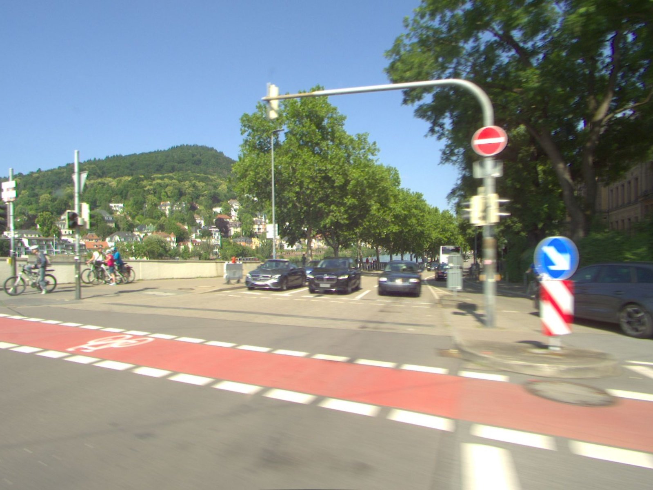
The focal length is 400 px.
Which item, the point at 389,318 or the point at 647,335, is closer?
the point at 647,335

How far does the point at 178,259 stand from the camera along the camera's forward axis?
79.2 feet

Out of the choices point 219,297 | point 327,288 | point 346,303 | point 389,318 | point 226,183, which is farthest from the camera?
point 226,183

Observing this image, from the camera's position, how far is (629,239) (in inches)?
656

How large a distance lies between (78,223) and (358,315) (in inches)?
383

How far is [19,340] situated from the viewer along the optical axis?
271 inches

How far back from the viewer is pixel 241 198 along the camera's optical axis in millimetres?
34907

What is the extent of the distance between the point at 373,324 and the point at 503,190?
16.9 m

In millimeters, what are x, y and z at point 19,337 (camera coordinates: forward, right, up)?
(7086, -5645, -1630)

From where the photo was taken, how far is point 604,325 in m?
9.95

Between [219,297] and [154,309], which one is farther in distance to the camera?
[219,297]

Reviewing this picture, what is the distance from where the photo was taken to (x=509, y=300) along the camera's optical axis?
16931 mm

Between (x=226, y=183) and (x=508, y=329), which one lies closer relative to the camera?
(x=508, y=329)

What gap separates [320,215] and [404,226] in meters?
20.3

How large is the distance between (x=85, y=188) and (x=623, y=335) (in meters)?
15.5

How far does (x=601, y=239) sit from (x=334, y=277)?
39.6 ft

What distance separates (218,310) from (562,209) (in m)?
21.3

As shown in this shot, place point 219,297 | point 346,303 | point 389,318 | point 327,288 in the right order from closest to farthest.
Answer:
point 389,318, point 346,303, point 219,297, point 327,288

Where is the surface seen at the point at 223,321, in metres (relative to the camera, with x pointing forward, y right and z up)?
(9.34, -2.44, -1.74)

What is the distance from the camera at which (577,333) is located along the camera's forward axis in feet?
28.3

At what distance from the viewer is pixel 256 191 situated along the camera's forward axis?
3463cm

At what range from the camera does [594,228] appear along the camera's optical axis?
1954 cm

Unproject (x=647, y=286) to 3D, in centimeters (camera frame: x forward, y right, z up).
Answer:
(788, 608, -75)
